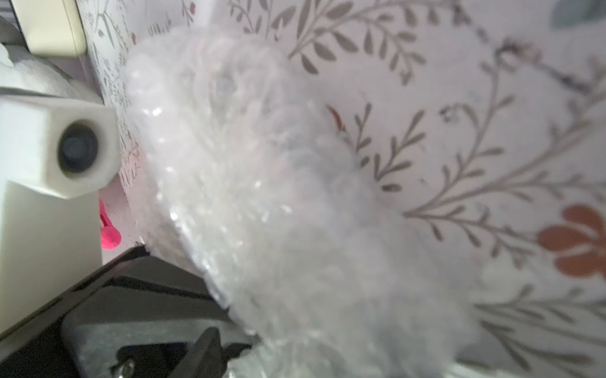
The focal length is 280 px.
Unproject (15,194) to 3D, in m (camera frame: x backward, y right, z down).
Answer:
(-0.094, -0.102, 0.002)

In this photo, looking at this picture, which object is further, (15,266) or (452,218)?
(15,266)

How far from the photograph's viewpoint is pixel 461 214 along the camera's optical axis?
6.4 cm

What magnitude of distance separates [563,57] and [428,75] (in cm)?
2.2

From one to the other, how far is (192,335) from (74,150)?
0.079m

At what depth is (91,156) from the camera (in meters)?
0.107

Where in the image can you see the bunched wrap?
[286,225]

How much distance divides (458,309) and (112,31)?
357 millimetres

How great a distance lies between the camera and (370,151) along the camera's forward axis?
78 millimetres

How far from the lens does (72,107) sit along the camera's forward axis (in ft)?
0.314

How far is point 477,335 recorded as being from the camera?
0.227 feet

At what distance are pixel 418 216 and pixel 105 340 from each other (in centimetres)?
11.3

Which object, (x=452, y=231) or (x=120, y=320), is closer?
(x=452, y=231)

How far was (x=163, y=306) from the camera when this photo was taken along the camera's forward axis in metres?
0.104

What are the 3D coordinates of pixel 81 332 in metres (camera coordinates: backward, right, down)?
(-0.095, -0.079, 0.047)

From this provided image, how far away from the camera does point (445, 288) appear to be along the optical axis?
0.233 feet

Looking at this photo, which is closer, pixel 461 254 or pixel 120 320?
pixel 461 254

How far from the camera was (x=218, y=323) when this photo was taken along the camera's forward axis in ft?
0.345
